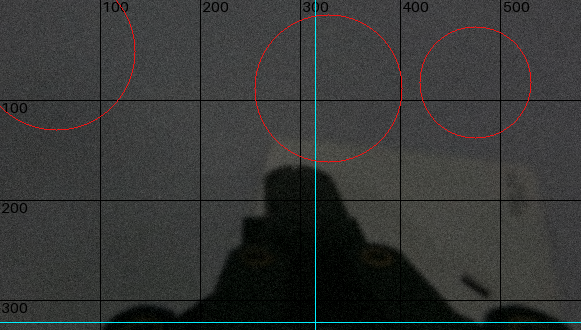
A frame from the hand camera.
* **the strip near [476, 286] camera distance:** 103 millimeters.
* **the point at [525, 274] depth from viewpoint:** 104 millimeters.
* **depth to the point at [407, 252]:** 109 millimeters.
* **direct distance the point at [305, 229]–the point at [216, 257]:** 68 millimeters.
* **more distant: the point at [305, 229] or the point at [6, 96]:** The point at [6, 96].
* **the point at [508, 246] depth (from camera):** 109 millimeters.
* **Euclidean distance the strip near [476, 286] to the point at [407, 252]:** 19 millimeters.
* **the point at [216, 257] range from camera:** 135 millimeters.
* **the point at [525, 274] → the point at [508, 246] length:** 8 millimeters.
